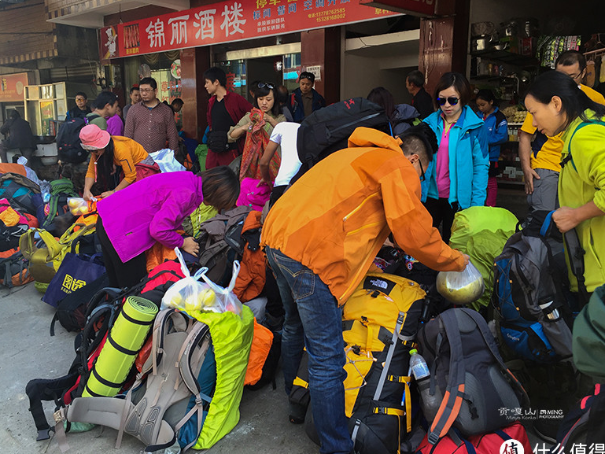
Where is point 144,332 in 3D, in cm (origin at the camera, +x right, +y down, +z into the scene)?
(-86, 58, 267)

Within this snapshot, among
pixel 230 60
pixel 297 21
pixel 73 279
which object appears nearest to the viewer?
pixel 73 279

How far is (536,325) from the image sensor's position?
2520 mm

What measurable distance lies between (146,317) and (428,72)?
15.7 feet

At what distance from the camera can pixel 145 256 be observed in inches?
139

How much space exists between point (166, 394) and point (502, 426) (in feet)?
5.41

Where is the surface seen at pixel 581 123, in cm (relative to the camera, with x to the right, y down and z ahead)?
(135, -50, 237)

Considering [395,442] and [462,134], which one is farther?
[462,134]

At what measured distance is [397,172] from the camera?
214cm

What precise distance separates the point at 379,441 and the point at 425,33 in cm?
511

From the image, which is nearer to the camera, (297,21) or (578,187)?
(578,187)

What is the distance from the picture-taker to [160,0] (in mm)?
8767

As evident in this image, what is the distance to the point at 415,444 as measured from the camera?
242 centimetres

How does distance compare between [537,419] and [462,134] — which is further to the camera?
[462,134]

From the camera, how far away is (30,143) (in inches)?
403

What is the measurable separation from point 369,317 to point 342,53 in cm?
584

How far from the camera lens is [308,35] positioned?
736 cm

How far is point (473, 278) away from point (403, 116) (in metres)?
2.55

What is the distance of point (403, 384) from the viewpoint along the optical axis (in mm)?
2448

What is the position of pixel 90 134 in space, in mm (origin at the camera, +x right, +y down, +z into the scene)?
(-2003, -876, 4582)

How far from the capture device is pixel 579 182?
243 centimetres

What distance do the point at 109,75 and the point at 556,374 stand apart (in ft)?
36.4

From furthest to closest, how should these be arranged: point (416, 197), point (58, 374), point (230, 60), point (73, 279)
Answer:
1. point (230, 60)
2. point (73, 279)
3. point (58, 374)
4. point (416, 197)
